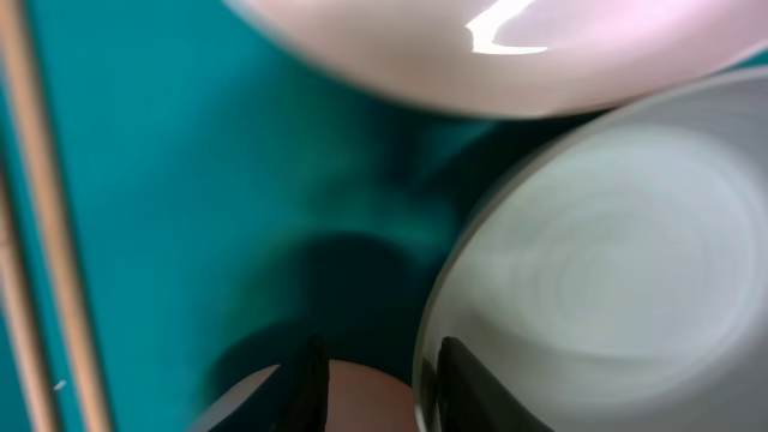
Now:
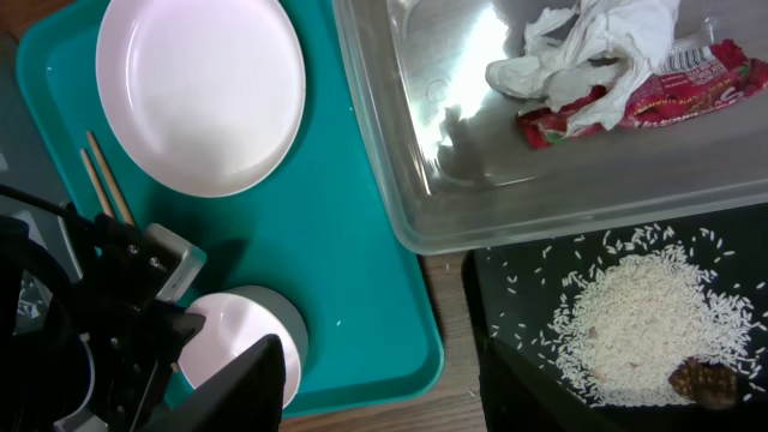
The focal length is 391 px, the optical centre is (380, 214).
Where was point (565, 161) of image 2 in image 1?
out of view
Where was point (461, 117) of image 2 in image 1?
out of view
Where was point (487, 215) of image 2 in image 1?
out of view
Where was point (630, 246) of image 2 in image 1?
out of view
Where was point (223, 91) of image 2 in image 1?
out of view
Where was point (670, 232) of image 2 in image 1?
out of view
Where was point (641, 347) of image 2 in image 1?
out of view
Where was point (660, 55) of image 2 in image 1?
out of view
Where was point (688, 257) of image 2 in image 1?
out of view
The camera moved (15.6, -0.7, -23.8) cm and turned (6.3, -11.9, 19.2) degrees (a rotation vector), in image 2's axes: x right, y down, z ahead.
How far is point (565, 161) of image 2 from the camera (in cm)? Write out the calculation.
Same point in image 1: out of view, so can't triangulate
Depth ≈ 28.3 cm
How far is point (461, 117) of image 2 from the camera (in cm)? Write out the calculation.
Same point in image 1: out of view, so can't triangulate
Depth ≈ 29.0 cm
